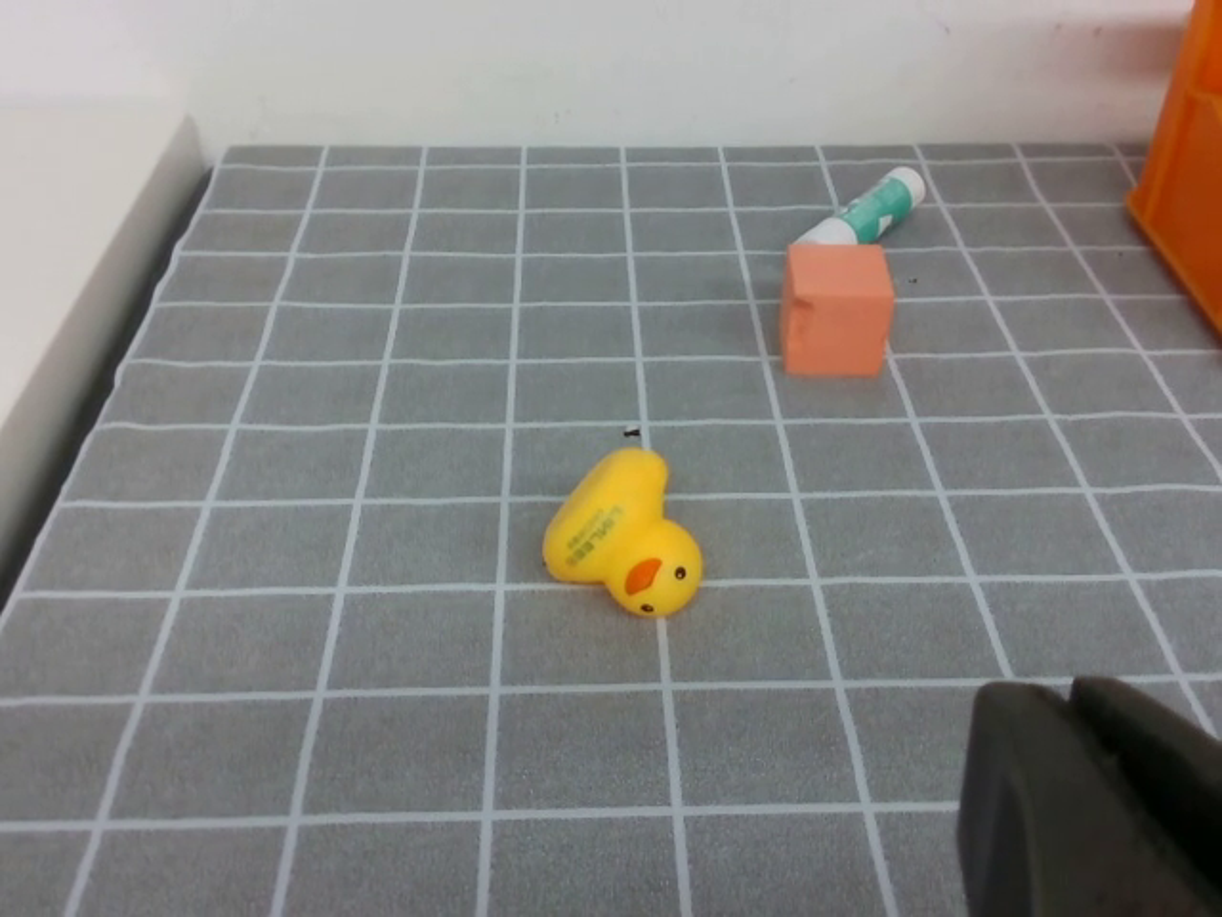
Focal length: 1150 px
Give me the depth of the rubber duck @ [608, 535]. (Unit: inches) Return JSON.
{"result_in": 13.1}
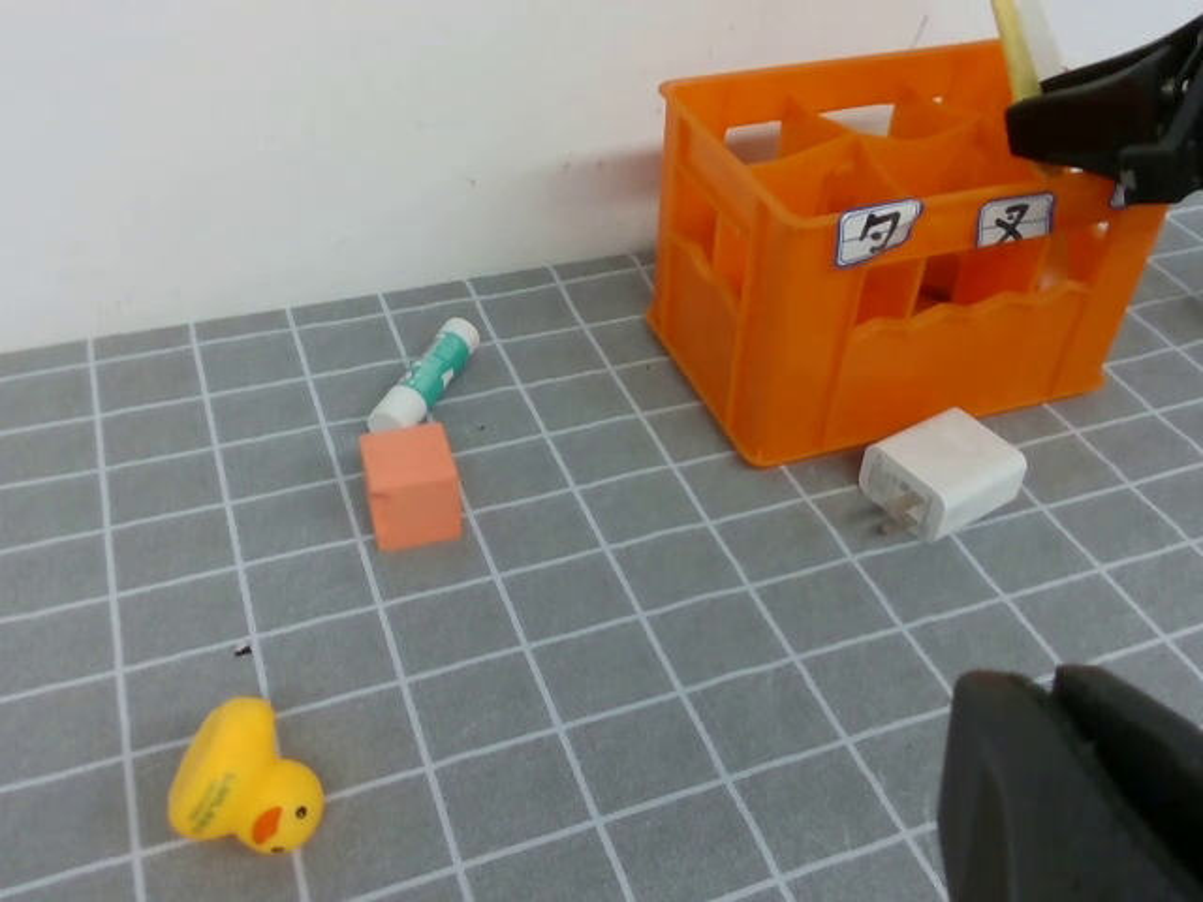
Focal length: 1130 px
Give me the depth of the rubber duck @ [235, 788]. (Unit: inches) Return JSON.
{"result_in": 14.3}
